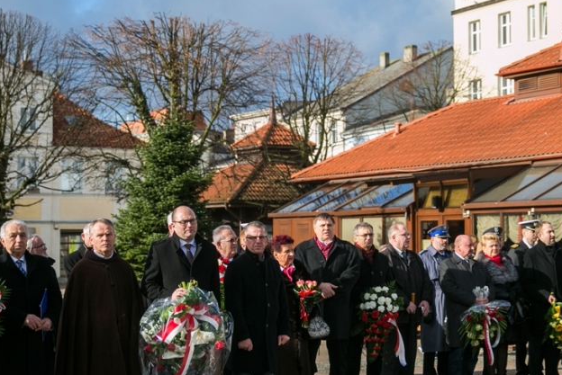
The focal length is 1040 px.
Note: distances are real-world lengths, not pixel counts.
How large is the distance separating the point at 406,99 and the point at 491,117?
83.4ft

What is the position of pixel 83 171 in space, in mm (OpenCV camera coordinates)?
(-7529, -616, 40231)

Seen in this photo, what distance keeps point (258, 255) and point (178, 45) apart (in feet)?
103

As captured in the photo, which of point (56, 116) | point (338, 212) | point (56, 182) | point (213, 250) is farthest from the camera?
point (56, 182)

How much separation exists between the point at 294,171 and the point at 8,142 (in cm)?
1070

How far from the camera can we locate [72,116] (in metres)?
40.3

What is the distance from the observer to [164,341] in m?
8.78

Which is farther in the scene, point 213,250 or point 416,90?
point 416,90

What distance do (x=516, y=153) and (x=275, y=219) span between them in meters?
8.03

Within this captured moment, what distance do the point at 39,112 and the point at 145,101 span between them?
154 inches

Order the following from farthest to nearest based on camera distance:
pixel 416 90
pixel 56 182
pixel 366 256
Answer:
pixel 56 182 > pixel 416 90 > pixel 366 256

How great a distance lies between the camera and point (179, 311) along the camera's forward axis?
8.76m

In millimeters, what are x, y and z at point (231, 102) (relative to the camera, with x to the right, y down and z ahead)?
(-1935, -3323, 40651)

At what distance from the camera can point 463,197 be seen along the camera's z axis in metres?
22.5

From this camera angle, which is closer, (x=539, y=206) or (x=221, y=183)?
(x=539, y=206)

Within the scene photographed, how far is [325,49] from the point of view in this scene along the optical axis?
142 feet

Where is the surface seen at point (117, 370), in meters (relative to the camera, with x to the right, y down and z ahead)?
(-1.36, 1.52, 8.74)

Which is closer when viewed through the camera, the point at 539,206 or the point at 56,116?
the point at 539,206

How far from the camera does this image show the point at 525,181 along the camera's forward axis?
2103cm

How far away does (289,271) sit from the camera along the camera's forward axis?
1074cm

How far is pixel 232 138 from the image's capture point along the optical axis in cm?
4377

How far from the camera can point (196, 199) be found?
3131 cm

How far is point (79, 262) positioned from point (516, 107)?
1873 centimetres
